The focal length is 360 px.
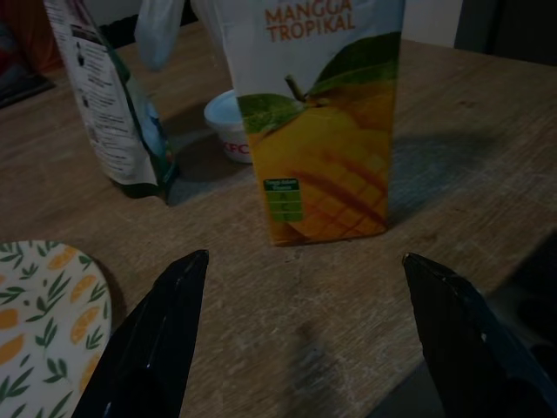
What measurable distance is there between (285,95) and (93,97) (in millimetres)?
172

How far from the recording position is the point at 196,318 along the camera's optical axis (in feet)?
0.315

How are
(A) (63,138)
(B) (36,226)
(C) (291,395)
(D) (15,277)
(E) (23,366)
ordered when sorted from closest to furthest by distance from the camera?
(C) (291,395) < (E) (23,366) < (D) (15,277) < (B) (36,226) < (A) (63,138)

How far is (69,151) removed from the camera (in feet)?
1.305

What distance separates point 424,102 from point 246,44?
259 mm

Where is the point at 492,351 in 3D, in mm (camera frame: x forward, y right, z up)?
(67, 40, -27)

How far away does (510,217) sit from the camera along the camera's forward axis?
0.226 m

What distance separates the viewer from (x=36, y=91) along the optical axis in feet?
1.892

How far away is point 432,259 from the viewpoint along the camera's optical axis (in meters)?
0.212

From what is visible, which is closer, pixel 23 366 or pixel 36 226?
pixel 23 366

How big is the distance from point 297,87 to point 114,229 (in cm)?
19.7

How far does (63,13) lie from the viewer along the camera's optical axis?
0.255 m

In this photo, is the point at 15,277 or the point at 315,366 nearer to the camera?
the point at 315,366

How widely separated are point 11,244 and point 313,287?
235 millimetres

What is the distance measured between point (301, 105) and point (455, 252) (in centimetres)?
12.9

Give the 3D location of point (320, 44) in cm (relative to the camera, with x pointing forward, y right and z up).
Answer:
(15.1, 1.6, 7.0)

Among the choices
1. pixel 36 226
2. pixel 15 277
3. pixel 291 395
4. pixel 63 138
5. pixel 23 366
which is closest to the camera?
pixel 291 395

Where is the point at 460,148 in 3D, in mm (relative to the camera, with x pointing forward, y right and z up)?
(287, 145, 49)

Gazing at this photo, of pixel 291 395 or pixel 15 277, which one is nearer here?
pixel 291 395

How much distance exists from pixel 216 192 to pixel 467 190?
19.1cm

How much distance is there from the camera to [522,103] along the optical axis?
323 mm

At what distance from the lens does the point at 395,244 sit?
225mm

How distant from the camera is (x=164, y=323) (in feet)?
0.242
